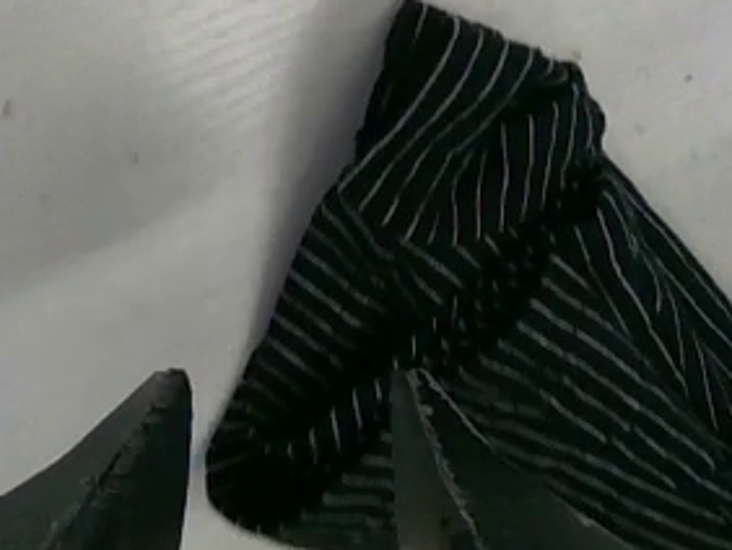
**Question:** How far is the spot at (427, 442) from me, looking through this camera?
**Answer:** It's roughly 4.5 in from the lens.

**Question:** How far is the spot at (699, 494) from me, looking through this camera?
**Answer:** It's roughly 10.3 in from the lens.

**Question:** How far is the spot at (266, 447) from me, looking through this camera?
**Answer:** It's roughly 8.6 in from the lens.

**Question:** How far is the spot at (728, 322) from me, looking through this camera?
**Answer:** It's roughly 10.0 in from the lens.

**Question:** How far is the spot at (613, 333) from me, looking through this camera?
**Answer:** It's roughly 9.2 in from the lens.

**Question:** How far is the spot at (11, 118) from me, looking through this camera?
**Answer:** It's roughly 6.8 in from the lens.

